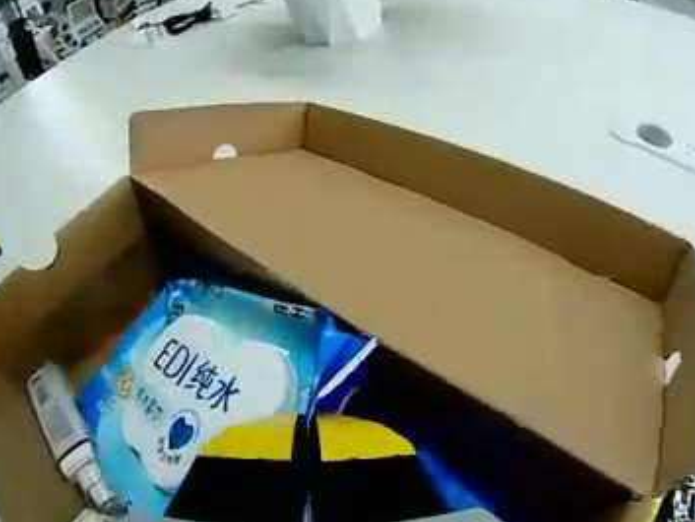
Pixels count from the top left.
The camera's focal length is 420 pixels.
camera range to the silver tube at (62, 436) (m): 0.177
deeper of the small round port at (654, 136) and the blue soft wipes pack at (191, 381): small round port
est. distance the small round port at (654, 136) to the open cardboard shoe box at (463, 288) (m): 0.308
